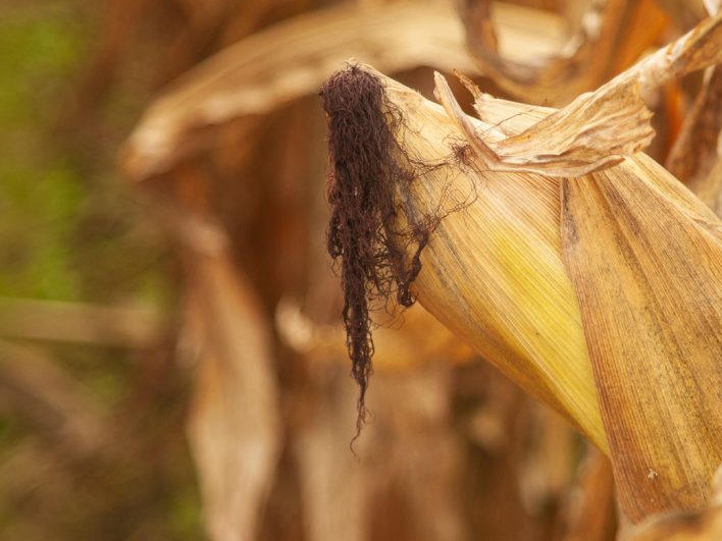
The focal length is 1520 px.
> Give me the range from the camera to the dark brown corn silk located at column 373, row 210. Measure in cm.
44.6 centimetres
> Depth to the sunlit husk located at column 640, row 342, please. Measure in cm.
44.0 centimetres
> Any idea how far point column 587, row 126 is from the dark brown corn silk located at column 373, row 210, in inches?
2.7 inches
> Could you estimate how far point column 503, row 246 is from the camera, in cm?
44.7 centimetres
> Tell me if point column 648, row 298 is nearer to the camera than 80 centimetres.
Yep
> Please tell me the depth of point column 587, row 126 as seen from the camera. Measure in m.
0.428 metres
